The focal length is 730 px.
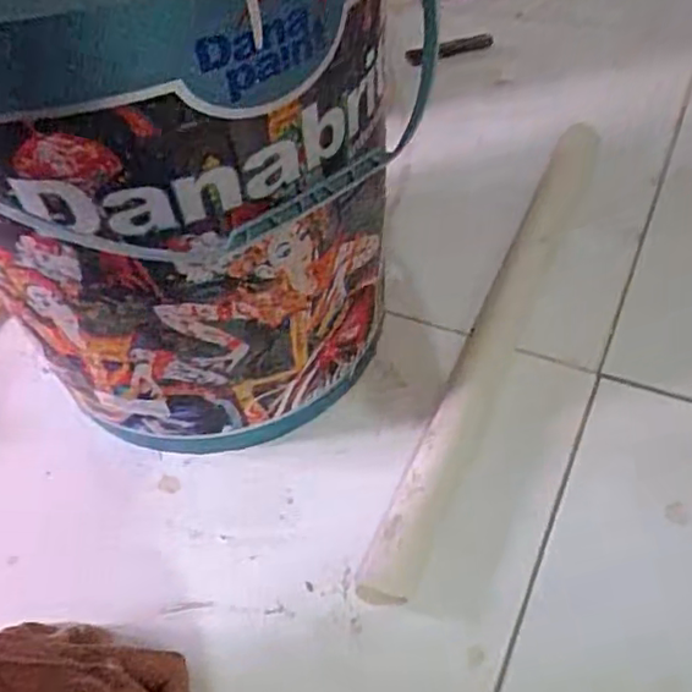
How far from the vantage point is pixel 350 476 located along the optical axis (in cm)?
47.5

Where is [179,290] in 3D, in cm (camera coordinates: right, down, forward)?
(-8.5, -2.8, 37.4)

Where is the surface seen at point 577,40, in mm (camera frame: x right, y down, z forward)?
(269, -354, 848)

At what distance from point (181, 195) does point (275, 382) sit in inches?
6.37

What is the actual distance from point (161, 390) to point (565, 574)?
0.267m

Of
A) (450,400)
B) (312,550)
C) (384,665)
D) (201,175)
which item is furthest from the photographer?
(450,400)

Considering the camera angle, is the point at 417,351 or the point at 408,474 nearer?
the point at 408,474

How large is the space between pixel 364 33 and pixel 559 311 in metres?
0.291

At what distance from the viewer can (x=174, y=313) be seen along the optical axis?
38.7 centimetres

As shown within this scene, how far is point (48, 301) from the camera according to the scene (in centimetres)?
39.1

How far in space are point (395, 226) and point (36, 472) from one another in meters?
0.348

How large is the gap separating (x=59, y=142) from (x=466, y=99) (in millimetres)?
578

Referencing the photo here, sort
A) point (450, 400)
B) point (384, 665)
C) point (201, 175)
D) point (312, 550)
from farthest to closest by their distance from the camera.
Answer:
point (450, 400), point (312, 550), point (384, 665), point (201, 175)

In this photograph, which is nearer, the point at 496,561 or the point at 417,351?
the point at 496,561

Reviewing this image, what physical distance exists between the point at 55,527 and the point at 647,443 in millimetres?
394

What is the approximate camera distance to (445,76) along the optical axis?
0.813 metres

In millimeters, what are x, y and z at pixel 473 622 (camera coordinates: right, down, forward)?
(73, 158, 416)

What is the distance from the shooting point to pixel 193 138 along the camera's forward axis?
1.018 feet

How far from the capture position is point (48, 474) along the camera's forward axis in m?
0.502

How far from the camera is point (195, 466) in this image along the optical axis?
19.63 inches

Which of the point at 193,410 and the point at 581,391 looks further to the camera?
the point at 581,391

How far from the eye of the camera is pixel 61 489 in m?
0.496

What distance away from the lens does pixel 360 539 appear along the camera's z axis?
17.67 inches
